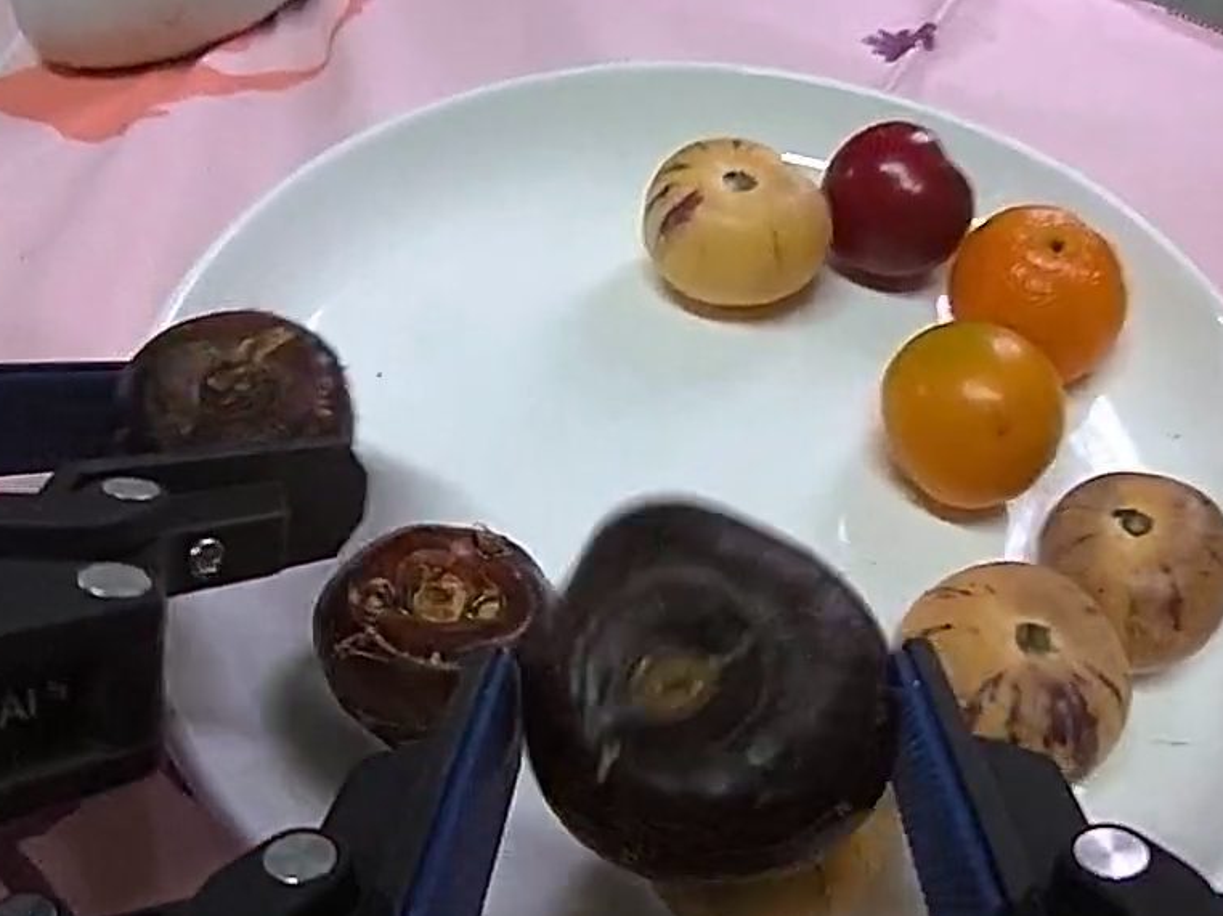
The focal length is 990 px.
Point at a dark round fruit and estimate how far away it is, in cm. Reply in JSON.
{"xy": [708, 721], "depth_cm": 10.3}
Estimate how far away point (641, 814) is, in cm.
9.8
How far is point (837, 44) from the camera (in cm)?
34.6
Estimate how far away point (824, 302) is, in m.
0.252
